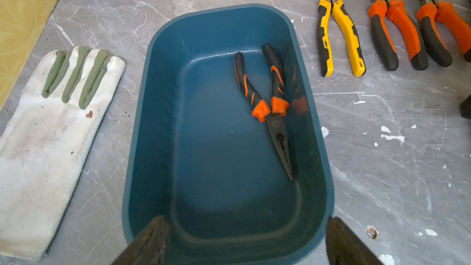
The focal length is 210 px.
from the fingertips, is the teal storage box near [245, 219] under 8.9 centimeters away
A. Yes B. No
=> B
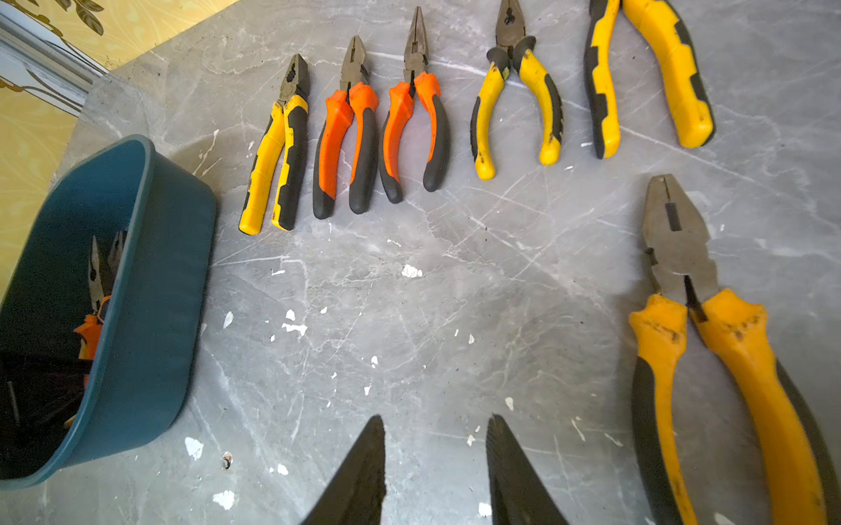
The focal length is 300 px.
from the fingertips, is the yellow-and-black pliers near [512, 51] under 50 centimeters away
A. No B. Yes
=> B
